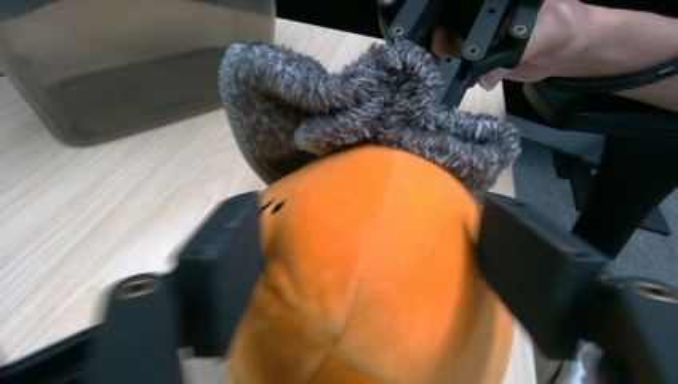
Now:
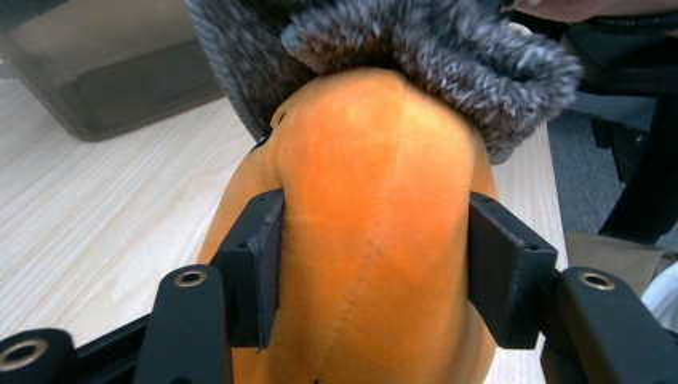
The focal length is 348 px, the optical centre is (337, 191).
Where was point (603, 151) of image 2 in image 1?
[562, 181]
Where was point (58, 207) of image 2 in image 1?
[40, 209]
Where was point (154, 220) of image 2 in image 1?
[140, 226]
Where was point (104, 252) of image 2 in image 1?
[89, 256]
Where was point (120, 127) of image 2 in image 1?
[108, 133]
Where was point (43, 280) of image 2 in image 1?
[23, 283]
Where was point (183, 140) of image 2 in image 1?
[171, 150]
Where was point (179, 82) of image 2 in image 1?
[171, 94]
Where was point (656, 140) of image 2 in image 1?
[604, 175]
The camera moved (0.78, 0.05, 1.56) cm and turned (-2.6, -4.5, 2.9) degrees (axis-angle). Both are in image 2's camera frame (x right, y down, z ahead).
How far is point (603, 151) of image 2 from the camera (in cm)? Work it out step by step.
Match in image 1: (562, 181)
Lens distortion: small
With the camera's turn undone = (562, 181) rotated by (2.6, 4.5, -2.9) degrees = (602, 151)
Parallax in x = 602 - 603 = -1 px, too small to triangulate
Depth ≈ 126.0 cm
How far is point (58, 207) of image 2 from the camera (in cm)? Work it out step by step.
Match in image 1: (40, 209)
Lens distortion: small
With the camera's turn undone = (40, 209) rotated by (2.6, 4.5, -2.9) degrees = (86, 206)
Parallax in x = 86 - 58 = 28 px
Pixels from centre = 86 - 337 = -251 px
Depth = (focal length * move right - pixels from centre * move ahead) / parallax = (348 * 0.78 - (-251) * 1.56) / 28 = (271.44 - (-391.56)) / 28 = 663 / 28 = 23.7 cm
